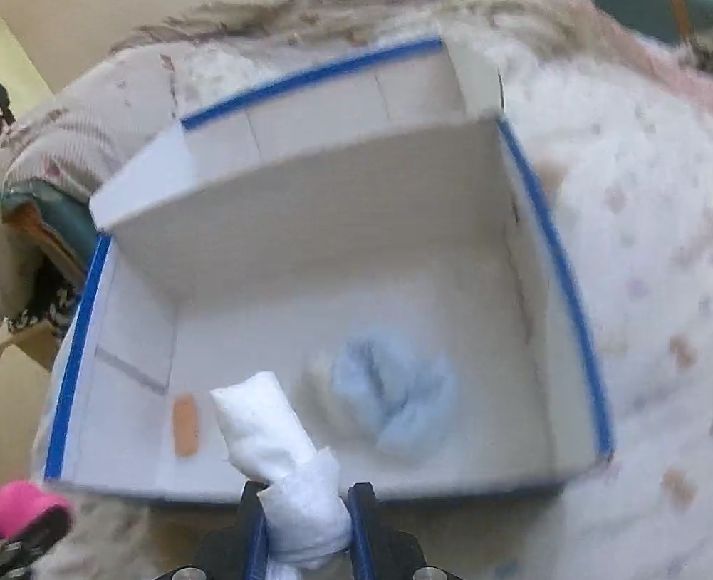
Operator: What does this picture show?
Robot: A gripper holds a folded white cloth or tissue in front of an open white box with blue edges, which has a crumpled light blue item and a small orange piece inside and sits on a patterned cloth.
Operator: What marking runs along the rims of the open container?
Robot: Solid blue bands
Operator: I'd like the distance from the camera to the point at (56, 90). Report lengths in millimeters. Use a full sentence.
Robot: In this image, the depth of the point at (56, 90) is roughly 1408 millimeters.
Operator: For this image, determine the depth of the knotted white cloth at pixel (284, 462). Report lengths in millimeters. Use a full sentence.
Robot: The distance between the lens and the knotted white cloth at pixel (284, 462) is 108 millimeters.
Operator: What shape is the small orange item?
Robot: A rounded rectangle
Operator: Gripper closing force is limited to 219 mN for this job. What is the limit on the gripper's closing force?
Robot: 219 mN
